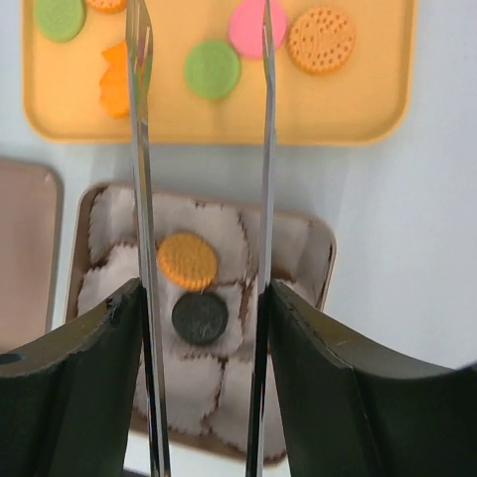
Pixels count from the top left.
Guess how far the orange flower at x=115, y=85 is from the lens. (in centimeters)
30.4 centimeters

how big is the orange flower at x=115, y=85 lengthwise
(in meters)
0.059 meters

